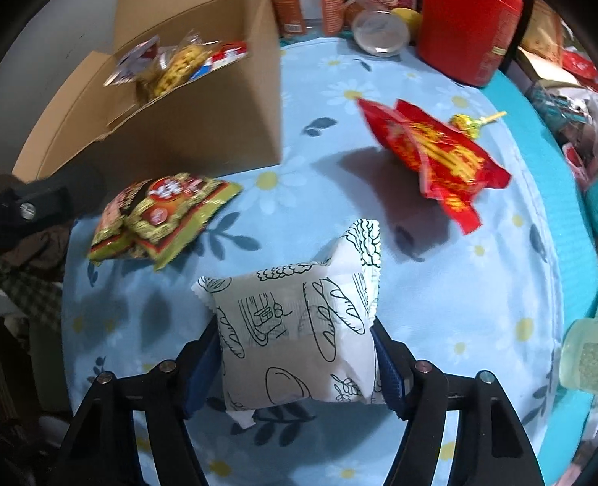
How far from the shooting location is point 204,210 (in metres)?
0.139

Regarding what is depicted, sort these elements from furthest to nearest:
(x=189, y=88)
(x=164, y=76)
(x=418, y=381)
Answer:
(x=164, y=76) > (x=189, y=88) > (x=418, y=381)

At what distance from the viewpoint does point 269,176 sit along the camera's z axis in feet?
0.512

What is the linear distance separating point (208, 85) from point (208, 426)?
0.194 m

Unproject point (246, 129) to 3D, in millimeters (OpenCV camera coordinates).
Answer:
(-30, -66, 122)

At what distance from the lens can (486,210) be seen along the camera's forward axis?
12.3 cm

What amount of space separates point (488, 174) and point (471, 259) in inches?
2.18

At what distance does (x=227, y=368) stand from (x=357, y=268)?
66 millimetres

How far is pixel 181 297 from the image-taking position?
14.0 cm

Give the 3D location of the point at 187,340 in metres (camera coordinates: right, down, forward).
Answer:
(-0.072, 0.062, 0.130)

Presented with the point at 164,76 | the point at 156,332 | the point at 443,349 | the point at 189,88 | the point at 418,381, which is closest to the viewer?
the point at 418,381

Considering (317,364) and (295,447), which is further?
(295,447)

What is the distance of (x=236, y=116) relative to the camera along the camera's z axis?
0.362ft

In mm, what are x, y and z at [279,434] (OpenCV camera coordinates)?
(-11, 112, 104)

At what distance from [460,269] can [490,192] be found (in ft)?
0.222

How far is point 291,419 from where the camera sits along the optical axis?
10.7 centimetres

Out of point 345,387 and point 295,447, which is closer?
point 345,387

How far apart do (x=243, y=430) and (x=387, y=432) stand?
0.086 meters

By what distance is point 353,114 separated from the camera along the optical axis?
0.162m

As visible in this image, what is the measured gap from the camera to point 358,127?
15.7cm

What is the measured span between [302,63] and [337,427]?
30.7 centimetres

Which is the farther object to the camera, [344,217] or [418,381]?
[344,217]

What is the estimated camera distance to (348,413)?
0.103 m
